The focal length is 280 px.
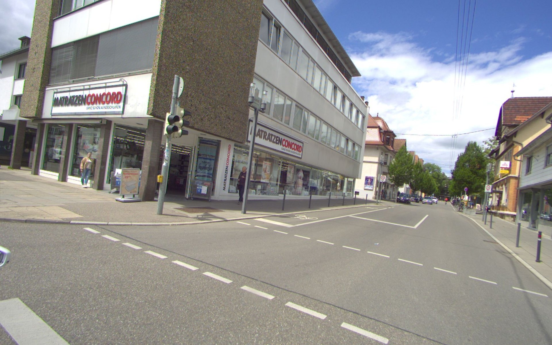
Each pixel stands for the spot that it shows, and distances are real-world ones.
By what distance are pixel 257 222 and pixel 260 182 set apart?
8.94 m

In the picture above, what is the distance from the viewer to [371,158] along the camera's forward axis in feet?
134

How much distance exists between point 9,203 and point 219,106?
7328 mm

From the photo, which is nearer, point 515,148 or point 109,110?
point 109,110

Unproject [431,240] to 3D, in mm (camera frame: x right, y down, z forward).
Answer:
(5659, 2122, 10423)

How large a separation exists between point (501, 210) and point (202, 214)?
113ft

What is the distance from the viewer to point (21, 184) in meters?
11.1

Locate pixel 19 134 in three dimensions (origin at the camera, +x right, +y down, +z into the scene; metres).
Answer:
(-15.47, -2.66, 17.03)

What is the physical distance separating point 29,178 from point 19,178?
1.88 feet

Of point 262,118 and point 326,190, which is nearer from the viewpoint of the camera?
point 262,118

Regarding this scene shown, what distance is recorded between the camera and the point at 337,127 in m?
24.6

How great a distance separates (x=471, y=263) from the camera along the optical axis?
7.42 meters

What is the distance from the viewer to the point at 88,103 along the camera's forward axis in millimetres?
11980

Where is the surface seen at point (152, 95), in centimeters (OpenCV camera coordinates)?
(-411, -269, 935)

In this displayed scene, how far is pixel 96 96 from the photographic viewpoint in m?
11.7

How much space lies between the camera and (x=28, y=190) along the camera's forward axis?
31.5 ft

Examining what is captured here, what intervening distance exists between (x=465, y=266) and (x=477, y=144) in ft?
118

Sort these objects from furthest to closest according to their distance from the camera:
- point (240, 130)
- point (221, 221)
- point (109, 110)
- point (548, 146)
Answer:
point (548, 146), point (240, 130), point (109, 110), point (221, 221)

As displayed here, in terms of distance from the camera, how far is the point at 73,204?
8132 millimetres

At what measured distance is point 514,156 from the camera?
91.6 ft

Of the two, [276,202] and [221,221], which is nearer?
[221,221]

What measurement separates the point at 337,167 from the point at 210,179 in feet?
49.8

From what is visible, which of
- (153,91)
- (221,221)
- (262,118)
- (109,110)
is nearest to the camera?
(221,221)
